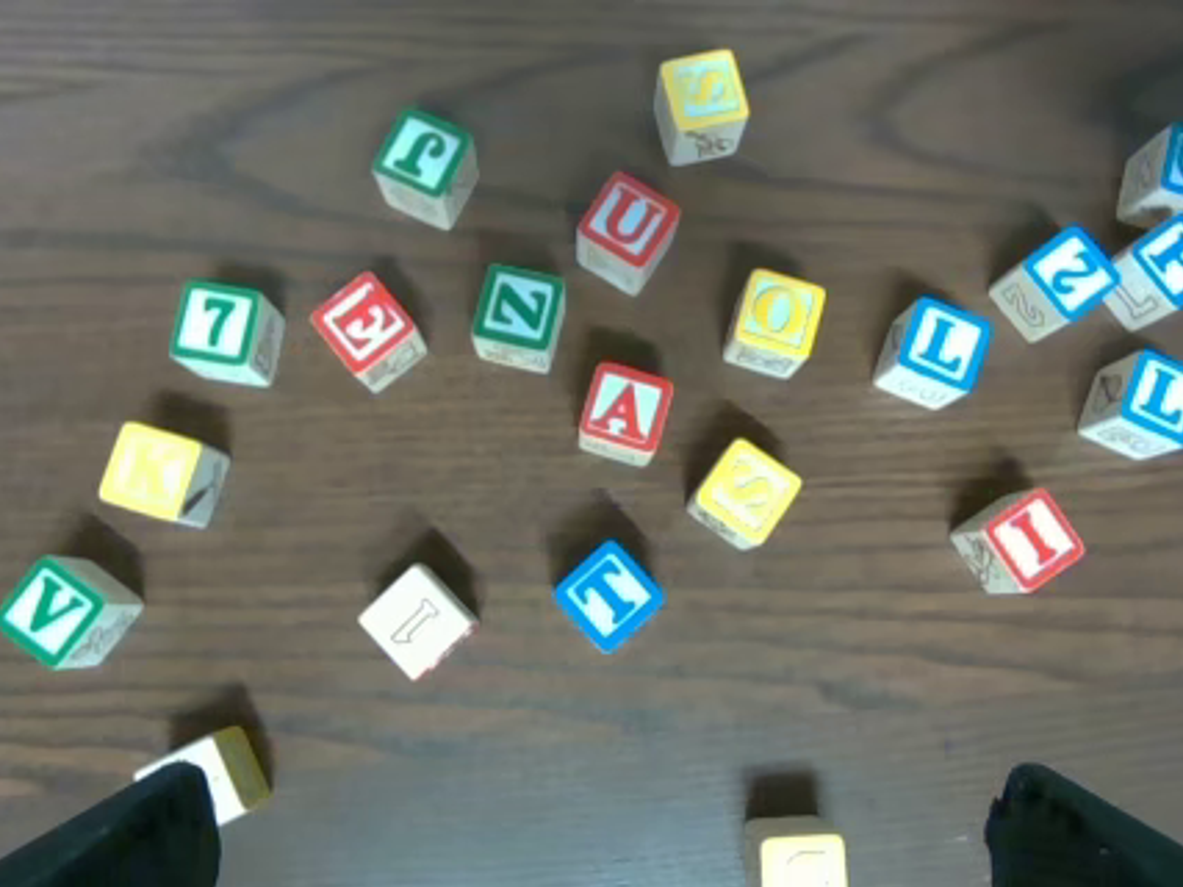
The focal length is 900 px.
Input: To crop away whatever lies beyond the yellow block at pixel [150, 472], on the side opposite the pale block at pixel [414, 619], which edge of the image would you trim, left or right?
Output: left
Input: In a right-to-left scan of the image, is the pale block at pixel [414, 619] met before or after the midpoint?
Output: after
